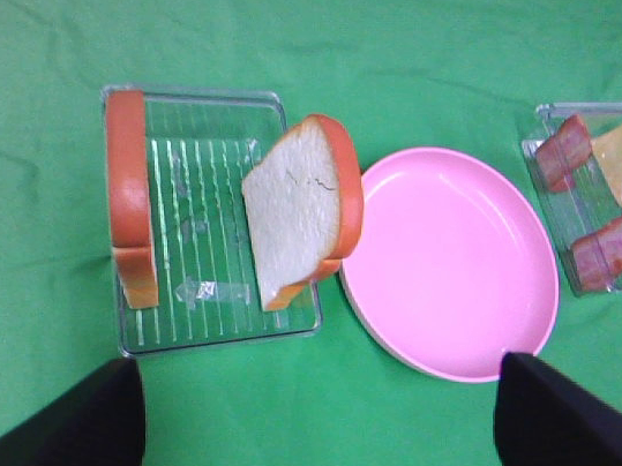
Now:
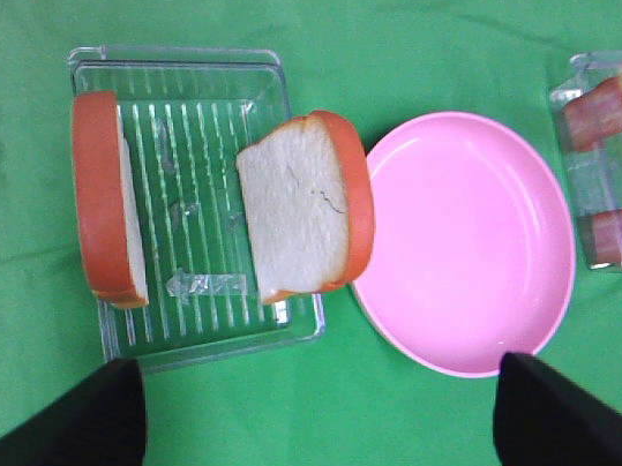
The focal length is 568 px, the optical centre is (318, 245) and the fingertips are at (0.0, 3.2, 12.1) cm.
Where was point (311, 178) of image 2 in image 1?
[307, 172]
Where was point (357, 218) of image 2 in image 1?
[347, 193]
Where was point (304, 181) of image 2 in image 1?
[301, 177]
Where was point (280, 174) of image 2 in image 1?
[280, 181]
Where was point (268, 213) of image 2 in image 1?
[269, 222]
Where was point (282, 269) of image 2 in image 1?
[282, 267]
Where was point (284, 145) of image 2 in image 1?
[283, 154]
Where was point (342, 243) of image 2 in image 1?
[334, 217]
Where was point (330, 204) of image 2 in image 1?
[323, 186]
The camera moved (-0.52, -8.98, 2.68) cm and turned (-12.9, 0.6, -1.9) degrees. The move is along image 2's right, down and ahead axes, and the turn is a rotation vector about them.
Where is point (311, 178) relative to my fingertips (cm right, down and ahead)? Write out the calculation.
Same point in image 1: (307, 172)
Lens distortion: small
With the camera's turn undone = (307, 172) rotated by (12.9, -0.6, 1.9) degrees = (305, 35)
Shift in y = 35 − 178 = -143 px
Pixels from centre = 35 − 245 = -210 px
Depth = (focal length × move down − pixels from centre × move ahead) / shift = (568 × (-8.98) − (-210) × 2.68) / (-143) = (-5100.64 − (-562.8)) / (-143) = -4537.84 / (-143) = 31.7 cm
Right of the camera = (x − centre x) × depth / focal length = (311 − 318) × 31.7 / 568 = -0.4 cm
Down from the camera = (y − centre y) × depth / focal length = (178 − 245) × 31.7 / 568 = -3.7 cm
From the fingertips = (right, down, depth) − fingertips = (-0.4, -3.7, 31.7) − (0.0, 3.2, 12.1) = (-0.4, -6.9, 19.6) cm
Between the fingers? no
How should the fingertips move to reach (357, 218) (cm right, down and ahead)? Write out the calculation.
Same point in image 1: (347, 193)
Lens distortion: small
With the camera's turn undone = (347, 193) rotated by (12.9, -0.6, 1.9) degrees = (346, 60)
Shift in y = 60 − 218 = -158 px
Pixels from centre = 60 − 245 = -185 px
Depth = (focal length × move down − pixels from centre × move ahead) / shift = (568 × (-8.98) − (-185) × 2.68) / (-158) = (-5100.64 − (-495.8)) / (-158) = -4604.84 / (-158) = 29.1 cm
Right of the camera = (x − centre x) × depth / focal length = (357 − 318) × 29.1 / 568 = 2.0 cm
Down from the camera = (y − centre y) × depth / focal length = (218 − 245) × 29.1 / 568 = -1.4 cm
From the fingertips = (right, down, depth) − fingertips = (2.0, -1.4, 29.1) − (0.0, 3.2, 12.1) = (2.0, -4.6, 17.0) cm
Between the fingers? no
